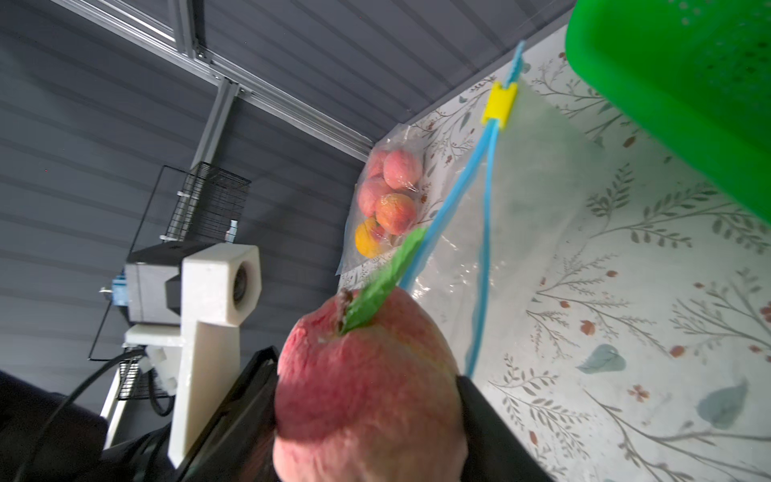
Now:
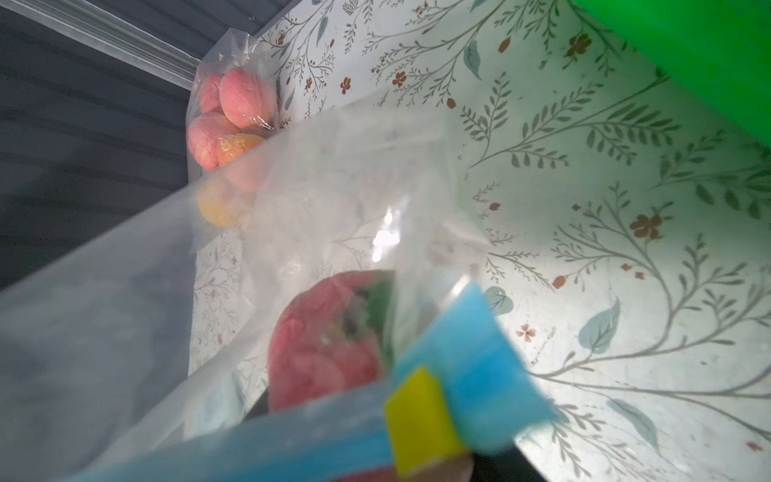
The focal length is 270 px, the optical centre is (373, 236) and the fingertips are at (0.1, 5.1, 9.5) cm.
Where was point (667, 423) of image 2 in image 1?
out of view
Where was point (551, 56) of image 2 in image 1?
[675, 153]
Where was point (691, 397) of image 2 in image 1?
out of view
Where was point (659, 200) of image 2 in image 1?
out of view
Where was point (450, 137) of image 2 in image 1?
[572, 210]
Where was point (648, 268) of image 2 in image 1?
out of view
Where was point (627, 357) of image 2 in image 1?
[755, 439]
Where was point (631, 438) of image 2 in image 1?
out of view
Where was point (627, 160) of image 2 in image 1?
[758, 249]
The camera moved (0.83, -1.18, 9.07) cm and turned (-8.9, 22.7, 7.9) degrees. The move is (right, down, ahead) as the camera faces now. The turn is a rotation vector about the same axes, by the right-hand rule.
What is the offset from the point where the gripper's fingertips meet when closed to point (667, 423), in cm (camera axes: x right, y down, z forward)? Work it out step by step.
In image 1: out of view, so can't triangulate
Depth ≈ 13.9 cm
Right of the camera ≈ 15.2 cm
Down from the camera ≈ 9.0 cm
Offset = (right, down, depth) - fingertips = (15.2, 9.0, 13.9) - (0.1, 5.1, 9.5) = (15.1, 3.9, 4.4) cm
Between the fingers? no
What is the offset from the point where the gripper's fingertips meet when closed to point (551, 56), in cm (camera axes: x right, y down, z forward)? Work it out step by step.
In image 1: (675, 153)
Lens distortion: small
With the camera's turn undone = (675, 153) rotated by (8.9, -22.7, -7.9) degrees = (499, 107)
Disparity in x = 499 - 551 = -52 px
Pixels from centre = 499 - 373 = 126 px
Depth = (focal length · move right - pixels from centre · move ahead) / disparity = (270 · 0.83 - 126 · 9.07) / (-52) = (224.1 - 1142.82) / (-52) = -918.72 / (-52) = 17.7 cm
Right of the camera ≈ 11.7 cm
Down from the camera ≈ -11.1 cm
Offset = (right, down, depth) - fingertips = (11.7, -11.1, 17.7) - (0.1, 5.1, 9.5) = (11.6, -16.2, 8.2) cm
Between the fingers? no
